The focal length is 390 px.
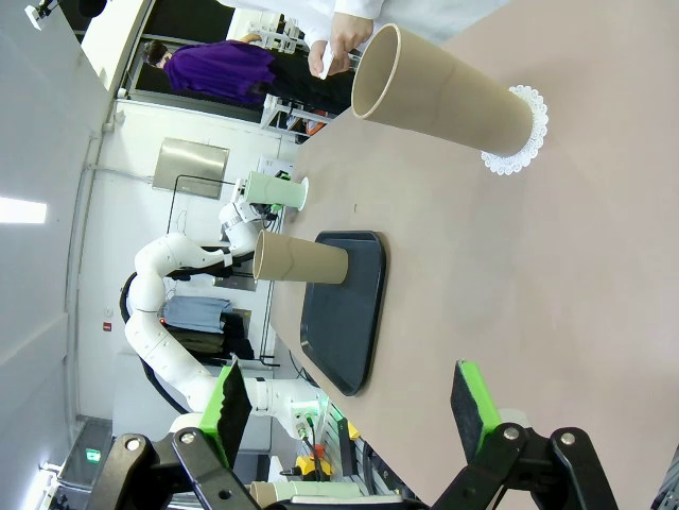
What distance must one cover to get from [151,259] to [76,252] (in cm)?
343.8

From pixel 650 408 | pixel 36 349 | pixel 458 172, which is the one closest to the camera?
pixel 650 408

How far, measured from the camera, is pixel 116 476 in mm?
74

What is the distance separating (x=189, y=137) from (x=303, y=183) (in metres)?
3.699

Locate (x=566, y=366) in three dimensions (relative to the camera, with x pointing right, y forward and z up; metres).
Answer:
(0.174, 0.262, -0.079)

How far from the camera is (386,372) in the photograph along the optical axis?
1.704 ft

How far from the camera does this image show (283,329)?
1061mm

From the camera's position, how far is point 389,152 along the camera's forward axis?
0.602 metres

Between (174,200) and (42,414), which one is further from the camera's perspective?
(174,200)

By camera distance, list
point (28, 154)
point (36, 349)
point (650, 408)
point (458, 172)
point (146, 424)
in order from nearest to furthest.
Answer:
point (650, 408)
point (458, 172)
point (28, 154)
point (36, 349)
point (146, 424)

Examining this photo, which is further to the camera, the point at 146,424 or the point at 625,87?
the point at 146,424

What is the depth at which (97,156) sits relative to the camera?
3672 mm

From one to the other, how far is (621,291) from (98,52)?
507.9cm

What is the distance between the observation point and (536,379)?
0.943 ft

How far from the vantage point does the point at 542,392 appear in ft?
0.914

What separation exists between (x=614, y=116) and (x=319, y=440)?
3.441ft

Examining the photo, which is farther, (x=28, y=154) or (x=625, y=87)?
(x=28, y=154)

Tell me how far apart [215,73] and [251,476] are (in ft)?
15.524

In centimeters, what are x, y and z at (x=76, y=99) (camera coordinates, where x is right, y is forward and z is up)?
(-257.2, 281.0, 158.9)

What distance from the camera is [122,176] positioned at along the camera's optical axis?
384.5cm

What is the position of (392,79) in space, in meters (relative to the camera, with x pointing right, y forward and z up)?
(0.034, 0.259, 0.136)

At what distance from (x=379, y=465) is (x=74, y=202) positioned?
4.143 meters

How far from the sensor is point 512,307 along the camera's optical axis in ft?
1.073
